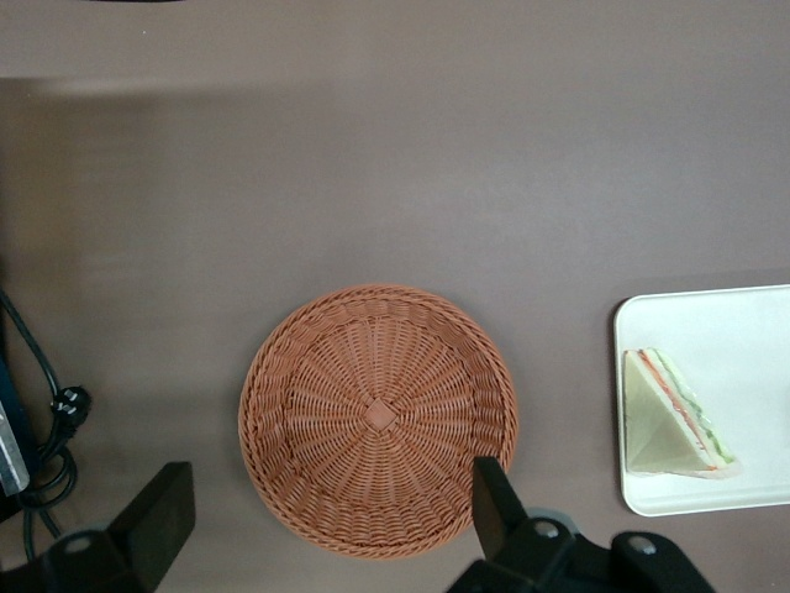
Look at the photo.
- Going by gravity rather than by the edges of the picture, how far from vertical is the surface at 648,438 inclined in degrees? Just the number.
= 17
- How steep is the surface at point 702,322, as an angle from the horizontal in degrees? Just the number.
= 0
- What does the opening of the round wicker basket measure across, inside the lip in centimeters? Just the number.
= 27.3
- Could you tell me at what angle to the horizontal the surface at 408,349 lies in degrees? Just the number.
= 3
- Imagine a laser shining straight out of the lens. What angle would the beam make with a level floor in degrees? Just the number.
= 87
